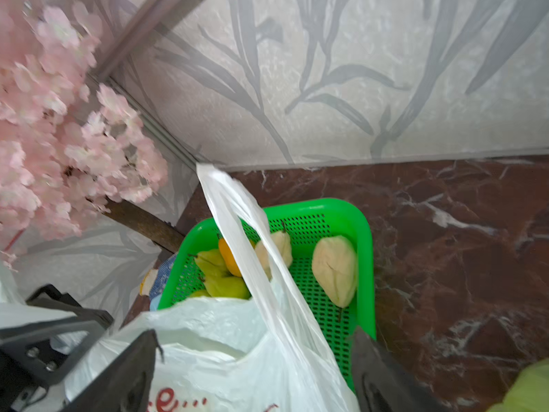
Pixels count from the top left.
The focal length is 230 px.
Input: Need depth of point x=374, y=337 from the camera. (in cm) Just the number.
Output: 24.6
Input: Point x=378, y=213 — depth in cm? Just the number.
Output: 41.5
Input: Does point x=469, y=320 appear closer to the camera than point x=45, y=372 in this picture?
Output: No.
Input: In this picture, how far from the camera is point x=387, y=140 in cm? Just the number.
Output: 45.4
